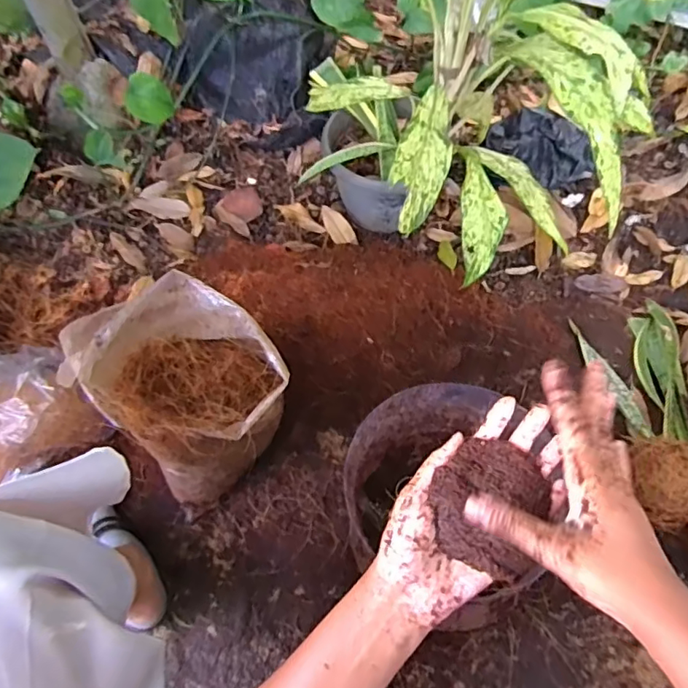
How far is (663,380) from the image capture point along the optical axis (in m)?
0.890

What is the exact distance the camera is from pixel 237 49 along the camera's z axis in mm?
1065

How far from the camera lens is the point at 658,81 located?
46.46 inches

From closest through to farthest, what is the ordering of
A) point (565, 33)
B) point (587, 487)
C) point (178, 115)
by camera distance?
point (587, 487) < point (565, 33) < point (178, 115)

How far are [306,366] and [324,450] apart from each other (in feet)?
0.450

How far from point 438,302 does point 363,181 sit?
0.850 ft

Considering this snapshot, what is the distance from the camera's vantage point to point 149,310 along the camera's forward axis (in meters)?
0.722

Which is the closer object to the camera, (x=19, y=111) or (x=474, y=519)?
(x=474, y=519)

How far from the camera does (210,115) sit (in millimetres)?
1163

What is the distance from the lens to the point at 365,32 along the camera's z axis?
3.531ft

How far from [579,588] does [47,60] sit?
1286 millimetres

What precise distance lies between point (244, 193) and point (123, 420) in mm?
661

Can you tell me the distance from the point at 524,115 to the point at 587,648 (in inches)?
37.84

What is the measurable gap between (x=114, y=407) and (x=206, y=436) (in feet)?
0.346

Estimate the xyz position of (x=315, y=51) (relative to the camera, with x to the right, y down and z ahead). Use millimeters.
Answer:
(-58, -602, 1136)

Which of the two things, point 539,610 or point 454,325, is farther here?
point 454,325

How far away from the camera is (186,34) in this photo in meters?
1.115

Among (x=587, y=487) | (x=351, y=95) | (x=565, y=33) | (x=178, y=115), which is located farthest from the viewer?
(x=178, y=115)

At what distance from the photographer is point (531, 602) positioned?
0.750 meters

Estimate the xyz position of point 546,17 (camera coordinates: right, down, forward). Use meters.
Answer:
(0.233, -0.376, 0.635)

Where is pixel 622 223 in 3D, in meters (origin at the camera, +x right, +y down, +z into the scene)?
(0.546, -0.236, 1.081)

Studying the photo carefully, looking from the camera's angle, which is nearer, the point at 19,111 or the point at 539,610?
the point at 539,610

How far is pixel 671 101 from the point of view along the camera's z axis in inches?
45.39
